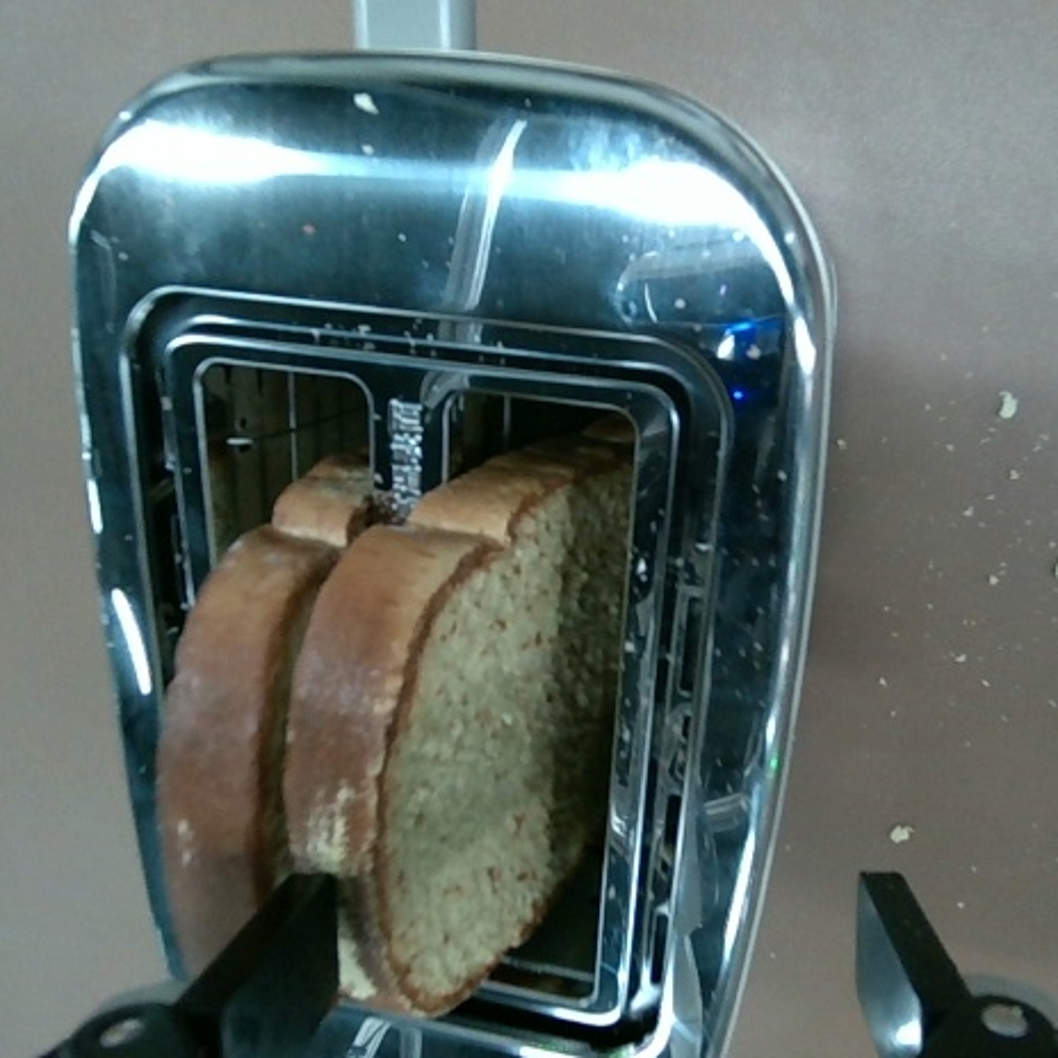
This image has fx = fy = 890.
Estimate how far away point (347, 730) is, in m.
0.137
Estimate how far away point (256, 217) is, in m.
0.156
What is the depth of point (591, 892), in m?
0.207
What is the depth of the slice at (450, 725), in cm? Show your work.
True span ≈ 10.0 cm
Edge pixels: (421, 1014), (476, 471)
Apparent span = √((476 - 421)² + (1014 - 471)²) = 546 px
Distance from the camera = focal length · true span / apparent span = 890 · 10.0 / 546 = 16.3 cm
